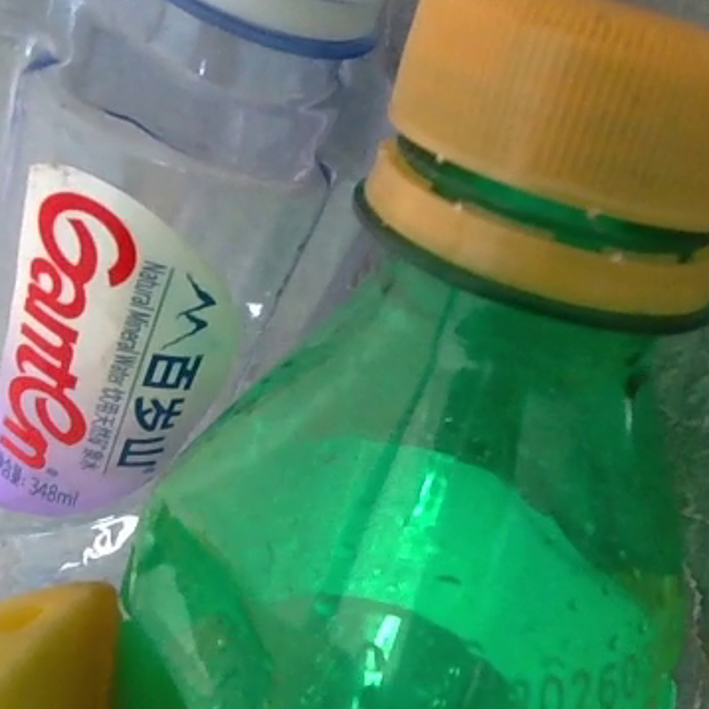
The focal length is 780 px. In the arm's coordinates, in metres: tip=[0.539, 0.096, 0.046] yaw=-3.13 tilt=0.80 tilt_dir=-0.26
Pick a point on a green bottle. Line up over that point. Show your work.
Green bottle: at (454, 458)
Where the gripper would land: (425, 621)
Error right in the image ≈ 0.013 m
Error up in the image ≈ 0.029 m
Image right, in the arm's axes = (cos(yaw), sin(yaw)) = (cos(-3.13), sin(-3.13)) = (-1.000, -0.012)
Image up, in the arm's axes = (-sin(yaw), cos(yaw)) = (0.012, -1.000)
Move = error right · image right + error up · image up = 0.013 · (-1.000, -0.012) + 0.029 · (0.012, -1.000) = (-0.013, -0.029) m
Goal = tip + move = (0.539, 0.096) + (-0.013, -0.029) = (0.526, 0.067) m
Length of the move = √((-0.013)² + (-0.029)²) = 0.032 m
Lined up before the move (within 0.02 m)? 0.032 ≥ 0.02, so no
